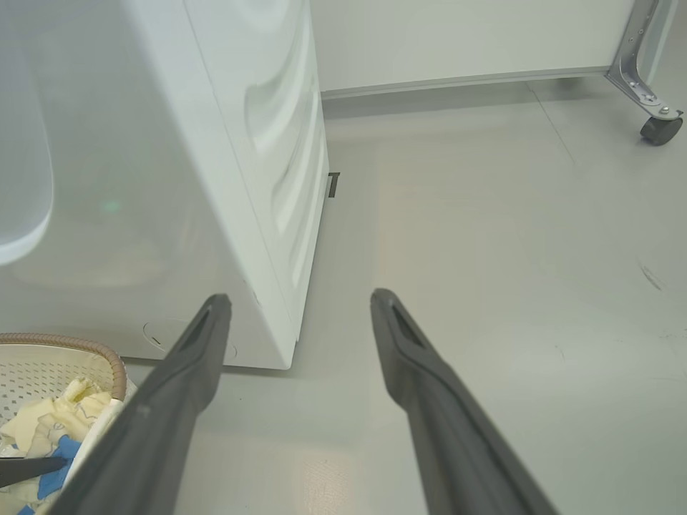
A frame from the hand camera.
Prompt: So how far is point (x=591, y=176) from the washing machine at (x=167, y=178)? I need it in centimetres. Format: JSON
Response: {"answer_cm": 70.5}

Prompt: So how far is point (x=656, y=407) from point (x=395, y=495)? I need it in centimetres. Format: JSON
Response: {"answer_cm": 29.2}

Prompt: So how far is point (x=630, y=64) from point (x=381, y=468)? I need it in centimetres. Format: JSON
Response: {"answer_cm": 89.0}

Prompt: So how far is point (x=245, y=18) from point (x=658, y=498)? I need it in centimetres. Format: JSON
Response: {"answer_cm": 55.3}

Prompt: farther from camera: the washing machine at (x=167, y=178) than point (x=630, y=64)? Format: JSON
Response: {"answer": false}

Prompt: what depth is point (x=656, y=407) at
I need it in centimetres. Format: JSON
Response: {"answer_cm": 40.1}

